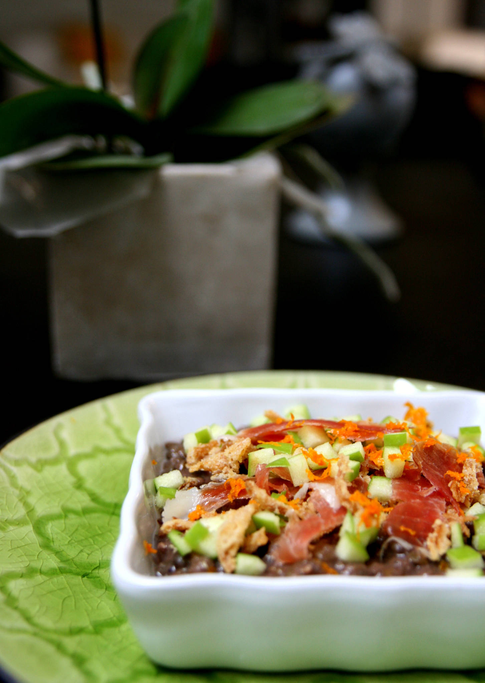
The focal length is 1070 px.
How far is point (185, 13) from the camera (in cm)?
56.0
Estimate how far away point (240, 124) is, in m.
0.555
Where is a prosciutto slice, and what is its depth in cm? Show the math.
Pixel: (285, 426)
Endpoints: (239, 433), (399, 429)
Size in the image = √((399 − 239)² + (433 − 429)²) = 160 px
Actual size ≈ 6.2 cm
Depth = focal length × actual size ÷ size in the image = 1070 × 6.2 ÷ 160 = 41.5 cm
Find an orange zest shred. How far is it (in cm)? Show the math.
Pixel: (368, 507)
Endpoints: (353, 492), (378, 520)
Size in the image = √((378 − 353)² + (520 − 492)²) = 38 px
Actual size ≈ 1.3 cm
Depth = focal length × actual size ÷ size in the image = 1070 × 1.3 ÷ 38 = 36.6 cm
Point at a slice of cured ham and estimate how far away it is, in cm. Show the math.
Pixel: (306, 531)
Endpoints: (275, 559), (343, 507)
Size in the image = √((343 − 275)² + (559 − 507)²) = 86 px
Actual size ≈ 2.9 cm
Depth = focal length × actual size ÷ size in the image = 1070 × 2.9 ÷ 86 = 36.1 cm
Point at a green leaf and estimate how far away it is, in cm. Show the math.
Pixel: (269, 109)
Endpoints: (193, 130), (330, 94)
Size in the image = √((330 − 193)² + (130 − 94)²) = 142 px
Actual size ≈ 7.4 cm
Depth = focal length × actual size ÷ size in the image = 1070 × 7.4 ÷ 142 = 55.8 cm
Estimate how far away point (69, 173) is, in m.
0.509
